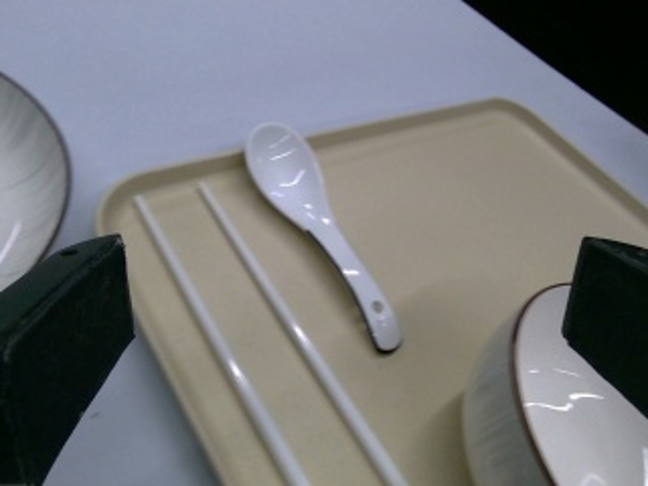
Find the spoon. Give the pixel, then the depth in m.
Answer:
(318,221), 0.228 m

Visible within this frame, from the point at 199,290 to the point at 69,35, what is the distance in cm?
20.9

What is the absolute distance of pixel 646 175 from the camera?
1.424 ft

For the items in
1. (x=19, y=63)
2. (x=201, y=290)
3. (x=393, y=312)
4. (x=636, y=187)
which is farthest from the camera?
(x=636, y=187)

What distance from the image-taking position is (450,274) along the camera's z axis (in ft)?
0.833

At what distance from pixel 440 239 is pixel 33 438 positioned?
0.240 metres

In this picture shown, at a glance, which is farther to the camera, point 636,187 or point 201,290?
point 636,187

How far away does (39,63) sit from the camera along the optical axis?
249 millimetres

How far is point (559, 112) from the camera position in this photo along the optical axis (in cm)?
46.3

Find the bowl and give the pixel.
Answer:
(572,403)

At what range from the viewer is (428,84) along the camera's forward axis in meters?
0.404

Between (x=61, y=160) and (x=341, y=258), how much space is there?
5.11 inches

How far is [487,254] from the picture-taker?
277 mm

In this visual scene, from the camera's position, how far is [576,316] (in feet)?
0.290

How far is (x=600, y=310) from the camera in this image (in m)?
0.083

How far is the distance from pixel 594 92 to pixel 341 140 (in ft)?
1.408

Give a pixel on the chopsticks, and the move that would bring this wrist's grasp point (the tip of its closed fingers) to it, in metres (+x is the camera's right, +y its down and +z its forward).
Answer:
(278, 312), offset (-0.024, 0.024, 0.083)

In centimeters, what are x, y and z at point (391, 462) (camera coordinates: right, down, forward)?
(2.6, 8.6, 17.3)

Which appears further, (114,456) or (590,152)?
(590,152)

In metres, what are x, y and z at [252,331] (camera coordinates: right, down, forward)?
(-0.031, 0.038, 0.188)
